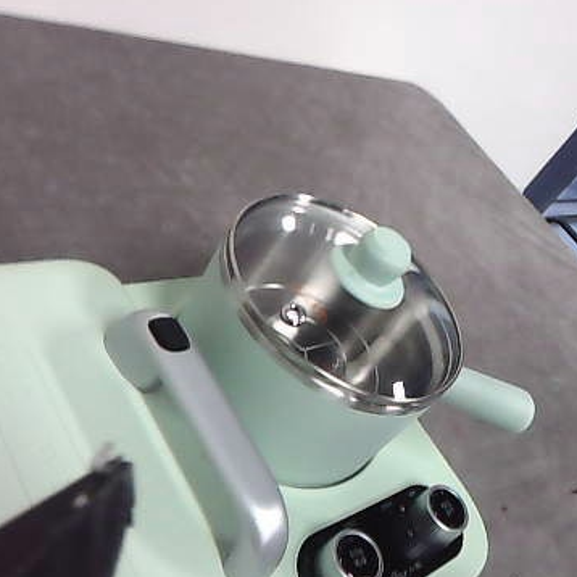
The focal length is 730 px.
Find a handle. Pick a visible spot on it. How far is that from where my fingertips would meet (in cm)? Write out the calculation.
Where the fingertips would meet: at (370, 477), depth ≈ 12.3 cm
Handle: at (150, 348), depth ≈ 34.5 cm
Forward = object depth − fingertip depth = 34.5 − 12.3 = 22.2 cm
Right of the fingertips ≈ -10.2 cm
Down from the fingertips ≈ -0.8 cm
Straight-line distance = √(forward² + right² + down²) = √(22.2² + (-10.2)² + (-0.8)²) = 24.4 cm
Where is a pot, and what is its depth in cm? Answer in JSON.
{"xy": [323, 281], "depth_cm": 41.9}
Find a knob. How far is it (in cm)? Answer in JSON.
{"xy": [350, 566], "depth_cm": 38.8}
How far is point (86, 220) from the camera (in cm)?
55.5
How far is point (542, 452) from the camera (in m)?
0.68
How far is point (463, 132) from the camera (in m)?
1.12
